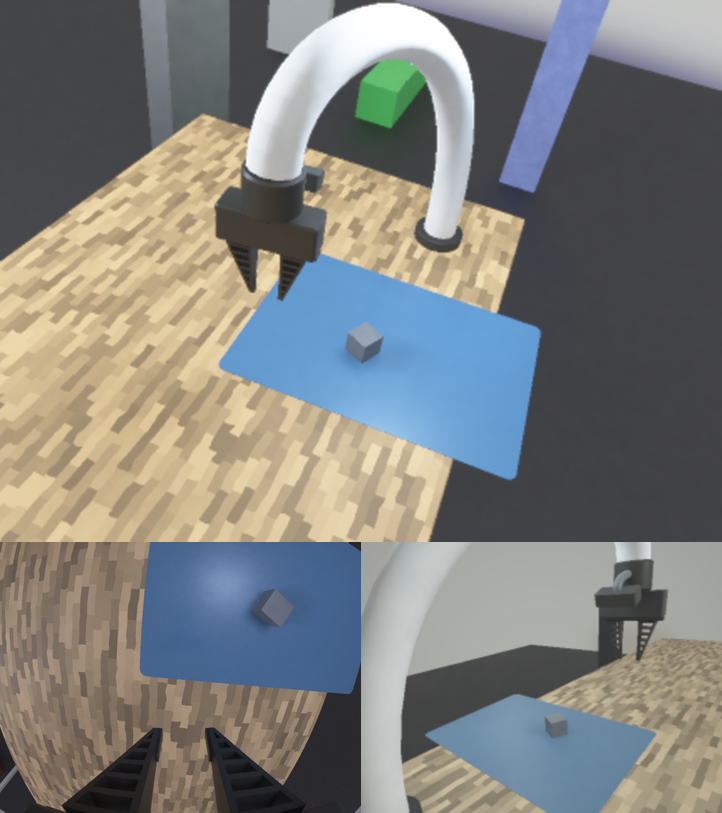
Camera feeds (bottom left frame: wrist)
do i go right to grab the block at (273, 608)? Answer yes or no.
Yes.
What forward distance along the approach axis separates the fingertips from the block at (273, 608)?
Around 120 mm forward.
